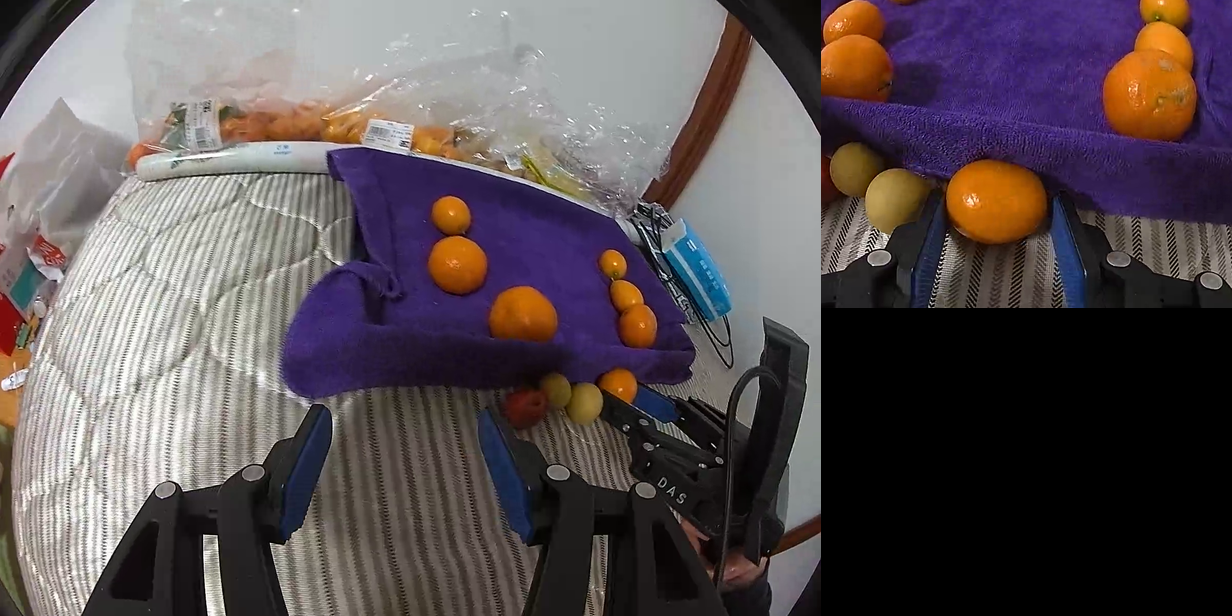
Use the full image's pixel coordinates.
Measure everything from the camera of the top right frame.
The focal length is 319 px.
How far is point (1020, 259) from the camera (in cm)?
11.4
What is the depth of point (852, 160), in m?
0.124
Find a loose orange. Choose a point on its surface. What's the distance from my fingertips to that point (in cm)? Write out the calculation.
Where the fingertips would meet: at (1001, 205), depth ~ 12.9 cm
Loose orange: at (997, 203), depth ~ 10.3 cm
Ahead = object depth - fingertip depth = 10.3 - 12.9 = -2.6 cm
Right of the fingertips ~ -0.2 cm
Down from the fingertips ~ -0.8 cm
Total distance = sqrt(ahead**2 + right**2 + down**2) = sqrt((-2.6)**2 + (-0.2)**2 + (-0.8)**2) = 2.7 cm
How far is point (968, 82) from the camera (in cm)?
16.9
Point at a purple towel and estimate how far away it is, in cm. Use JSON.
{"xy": [1018, 35], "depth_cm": 19.1}
